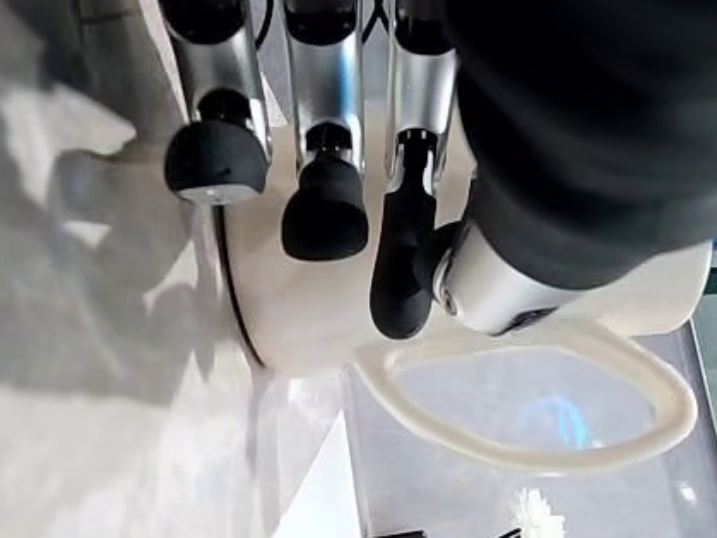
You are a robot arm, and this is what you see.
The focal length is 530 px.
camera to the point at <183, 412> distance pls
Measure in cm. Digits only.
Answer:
10.9
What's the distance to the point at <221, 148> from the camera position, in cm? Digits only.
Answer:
11.2
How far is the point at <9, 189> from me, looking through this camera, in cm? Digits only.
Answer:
6.9
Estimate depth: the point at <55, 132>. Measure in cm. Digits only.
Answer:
8.0
